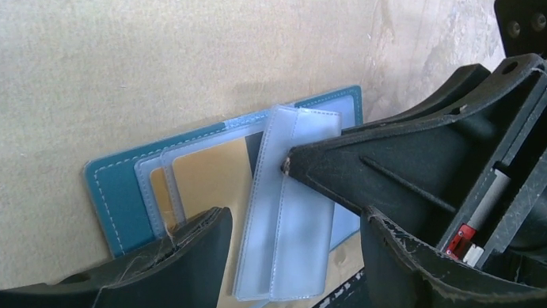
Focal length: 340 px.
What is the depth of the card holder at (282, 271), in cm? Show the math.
Real span ≈ 9.8 cm
Edge pixels: (277, 300), (303, 108)
Apparent span = sqrt((303 - 277)^2 + (300 - 108)^2) = 194 px
Depth = focal length * real span / apparent span = 340 * 9.8 / 194 = 17.2 cm
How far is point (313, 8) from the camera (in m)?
0.194
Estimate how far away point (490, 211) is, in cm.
15.3
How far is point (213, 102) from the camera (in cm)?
15.4
